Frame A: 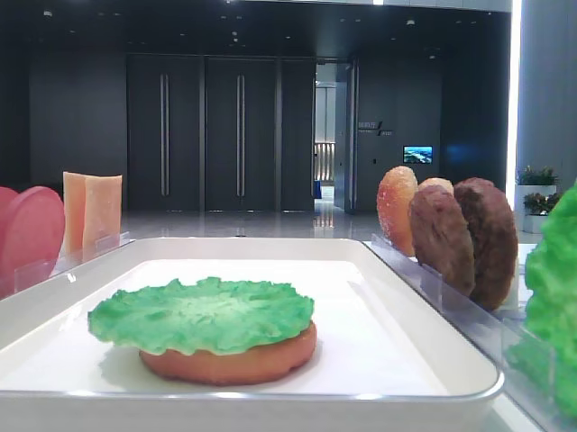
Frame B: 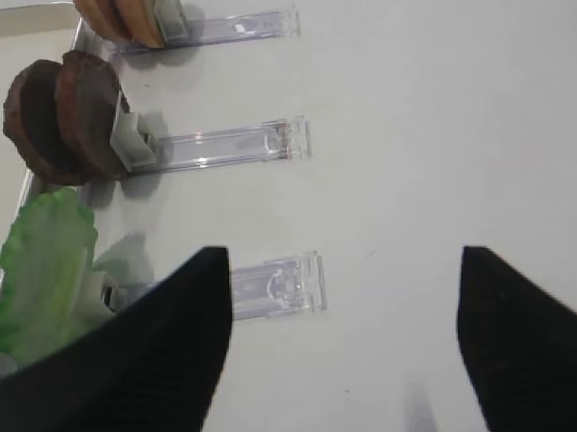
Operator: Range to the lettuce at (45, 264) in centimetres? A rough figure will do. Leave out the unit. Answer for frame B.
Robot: 27
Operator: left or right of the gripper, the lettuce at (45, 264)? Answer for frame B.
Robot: left
